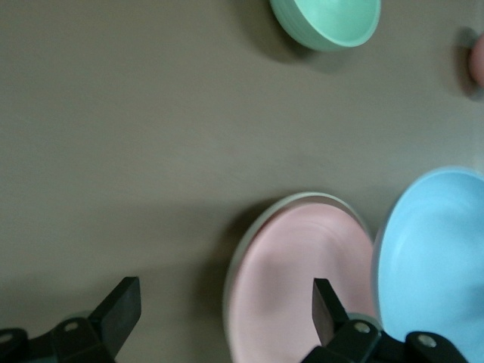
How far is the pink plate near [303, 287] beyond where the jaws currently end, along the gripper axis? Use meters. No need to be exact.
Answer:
0.13 m from the fingertips.
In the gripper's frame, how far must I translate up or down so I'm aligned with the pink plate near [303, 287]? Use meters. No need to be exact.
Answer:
Shift 0.05 m down.
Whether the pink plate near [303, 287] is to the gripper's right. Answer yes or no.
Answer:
Yes
